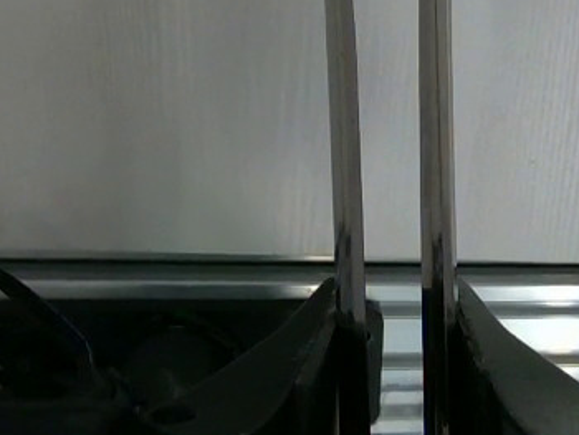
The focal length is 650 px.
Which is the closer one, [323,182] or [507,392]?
[507,392]

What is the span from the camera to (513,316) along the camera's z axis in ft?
1.068

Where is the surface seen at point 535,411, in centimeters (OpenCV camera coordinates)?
(2.8, 2.2, 7.1)

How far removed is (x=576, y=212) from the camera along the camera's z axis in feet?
1.010

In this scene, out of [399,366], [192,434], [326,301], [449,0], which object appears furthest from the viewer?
[399,366]

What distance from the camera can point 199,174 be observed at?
308 mm

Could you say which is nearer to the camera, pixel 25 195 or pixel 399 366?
pixel 25 195

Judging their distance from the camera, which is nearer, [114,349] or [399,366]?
[114,349]

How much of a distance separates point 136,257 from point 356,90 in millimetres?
131

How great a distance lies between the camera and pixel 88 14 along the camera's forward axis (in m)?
0.287

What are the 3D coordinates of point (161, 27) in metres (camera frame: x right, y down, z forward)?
(-0.054, -0.082, 0.288)

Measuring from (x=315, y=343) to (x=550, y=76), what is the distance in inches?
9.20

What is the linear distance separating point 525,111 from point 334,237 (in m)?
0.109

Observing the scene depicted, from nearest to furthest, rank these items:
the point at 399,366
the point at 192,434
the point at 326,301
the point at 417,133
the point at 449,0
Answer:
the point at 192,434, the point at 326,301, the point at 449,0, the point at 417,133, the point at 399,366

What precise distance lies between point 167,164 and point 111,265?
58 millimetres

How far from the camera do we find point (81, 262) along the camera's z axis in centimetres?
32.6

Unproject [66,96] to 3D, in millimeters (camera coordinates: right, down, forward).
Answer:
(-96, -53, 299)

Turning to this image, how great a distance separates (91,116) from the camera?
0.301 m

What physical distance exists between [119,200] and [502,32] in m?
0.192

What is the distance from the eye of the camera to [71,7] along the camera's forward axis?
287mm

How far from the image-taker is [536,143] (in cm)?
29.7

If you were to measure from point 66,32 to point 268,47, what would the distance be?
8.5 cm

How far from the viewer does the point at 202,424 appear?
7.0 centimetres
